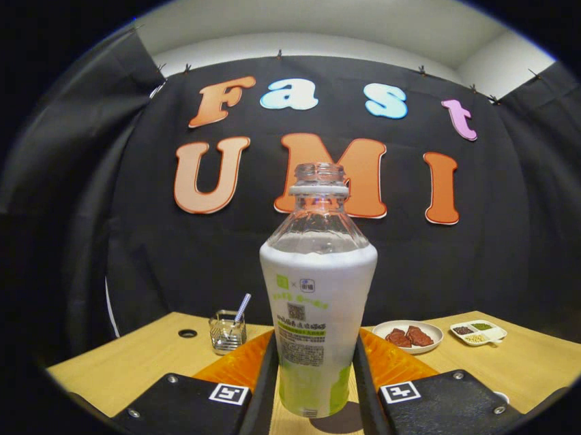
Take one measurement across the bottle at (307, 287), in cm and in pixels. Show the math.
True size: about 5.1 cm
Edge pixels: (264, 279), (366, 300)
Apparent size = sqrt((366 - 264)^2 + (300 - 279)^2) = 104 px
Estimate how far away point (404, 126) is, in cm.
71.9
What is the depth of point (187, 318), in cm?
57.7
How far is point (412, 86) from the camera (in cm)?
76.9
